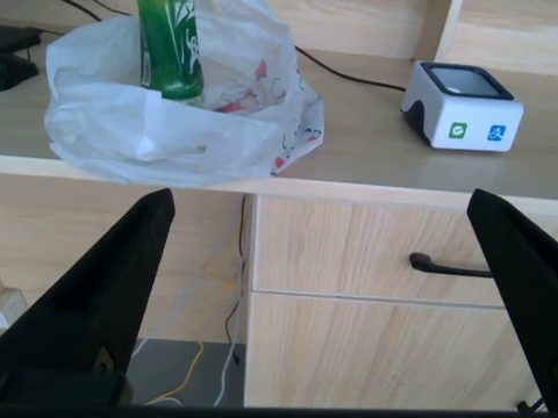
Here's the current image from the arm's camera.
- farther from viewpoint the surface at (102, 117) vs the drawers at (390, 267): the drawers at (390, 267)
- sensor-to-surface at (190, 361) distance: 105.3 centimetres
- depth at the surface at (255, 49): 45.1 centimetres
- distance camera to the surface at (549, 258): 9.4 centimetres
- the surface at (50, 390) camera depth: 6.3 centimetres
